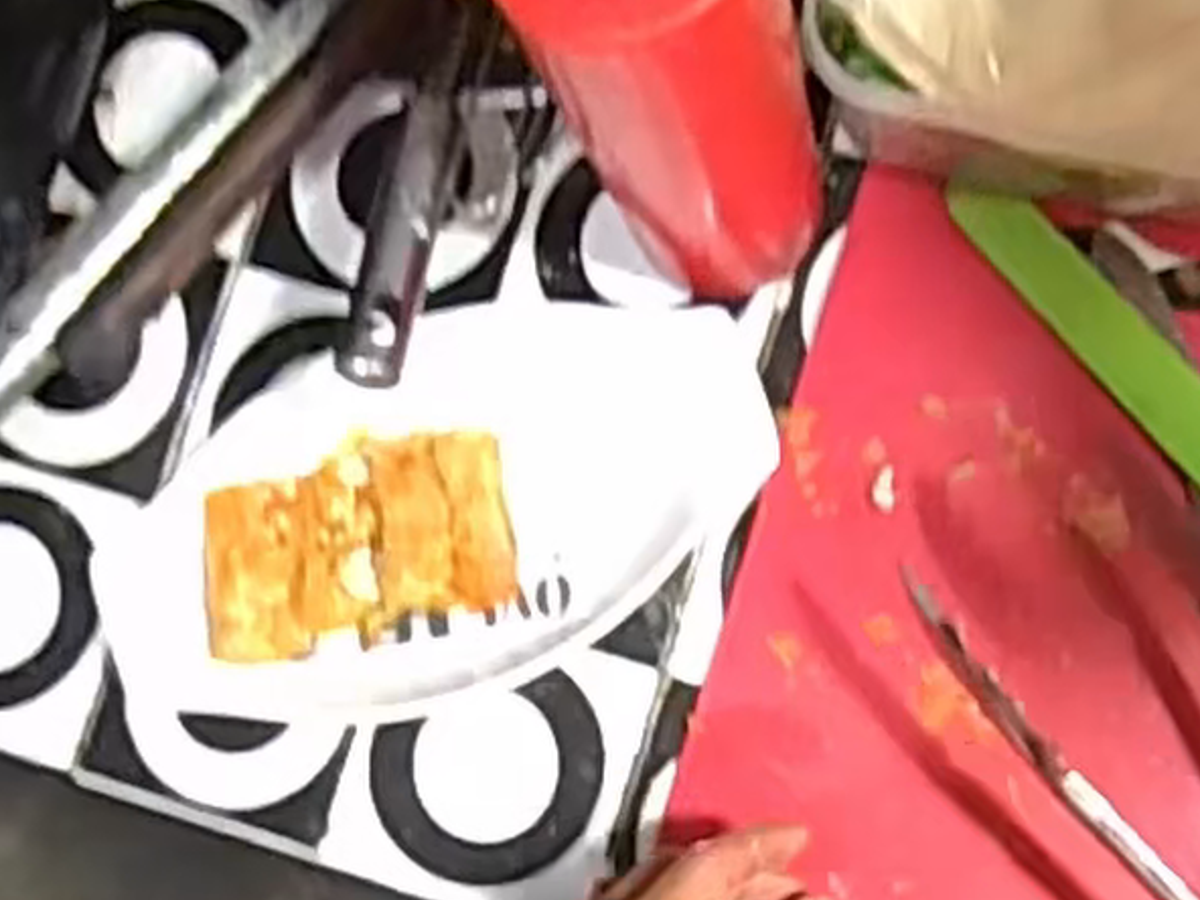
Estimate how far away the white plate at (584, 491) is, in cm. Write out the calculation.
Opposite edges: (108, 647), (758, 386)
True size ≈ 24.6 cm
Size in the image = √((758 - 108)² + (647 - 386)²) = 700 px
Focal length ≈ 1540 px
Depth = focal length × true size / size in the image = 1540 × 24.6 / 700 = 54.1 cm
